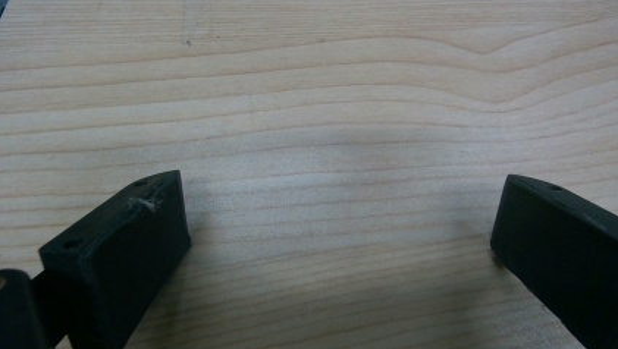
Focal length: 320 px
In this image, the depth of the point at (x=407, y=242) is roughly 0.10 m.
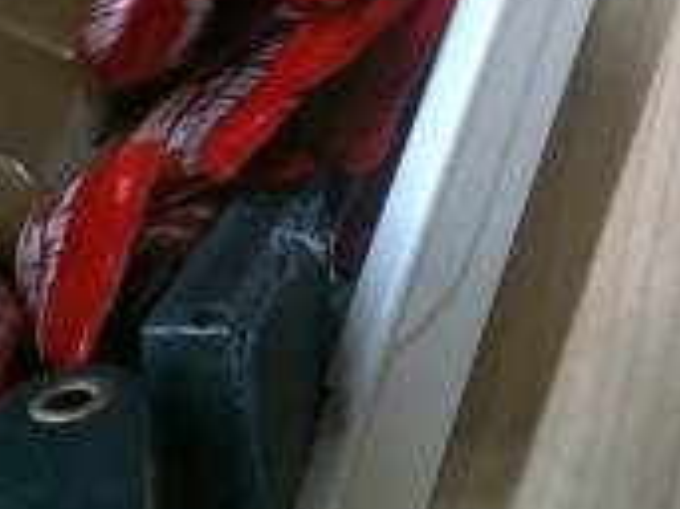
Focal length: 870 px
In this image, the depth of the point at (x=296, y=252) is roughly 0.08 m.
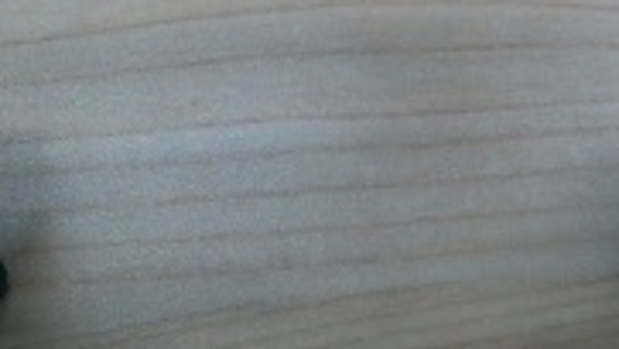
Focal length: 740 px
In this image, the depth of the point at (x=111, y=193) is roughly 0.10 m.
